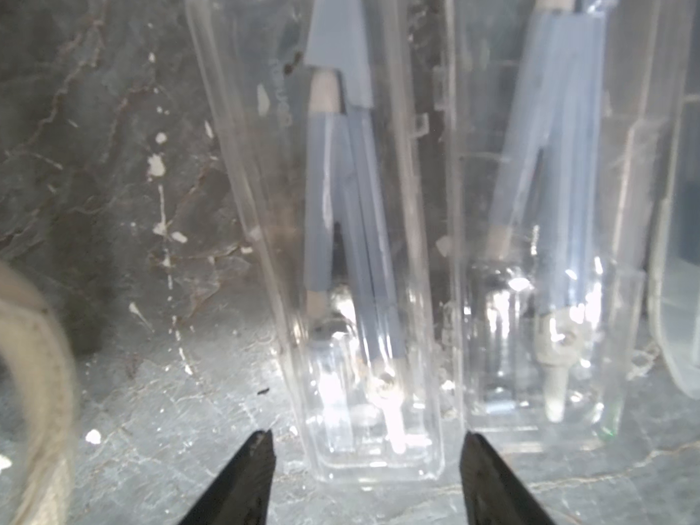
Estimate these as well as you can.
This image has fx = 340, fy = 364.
(1) Where's the labelled case at (297, 18) relative to the claw, left or right?
Solution: Left.
(2) What is the depth value of the labelled case at (297, 18) in meters?
Solution: Approx. 0.081m.
